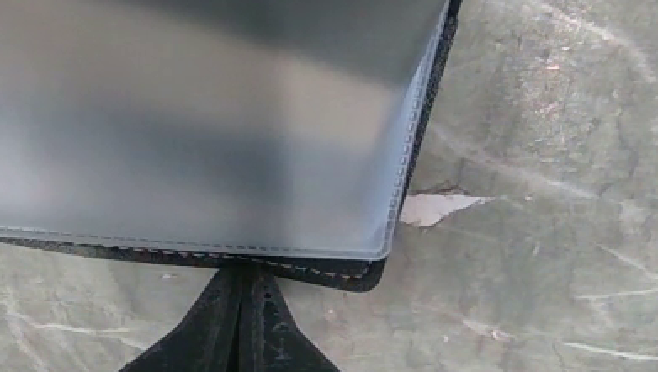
How much distance separates the camera from the surface at (603, 270) (mm)?
Estimated at 152 mm.

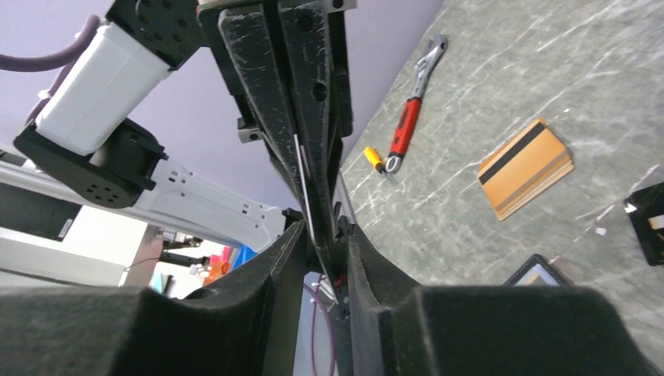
How much distance separates the camera from the surface at (505, 132) (mm)?
Estimated at 390 mm.

